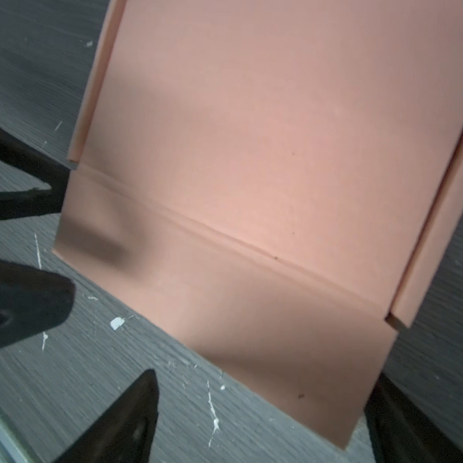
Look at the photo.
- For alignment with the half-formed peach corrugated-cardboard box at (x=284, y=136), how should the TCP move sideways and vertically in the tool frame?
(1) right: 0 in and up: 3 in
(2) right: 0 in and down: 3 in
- (1)
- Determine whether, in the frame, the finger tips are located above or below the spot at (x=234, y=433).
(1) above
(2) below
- (1)
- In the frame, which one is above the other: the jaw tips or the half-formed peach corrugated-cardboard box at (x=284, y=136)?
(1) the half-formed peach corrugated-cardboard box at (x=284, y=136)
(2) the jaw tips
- (1)
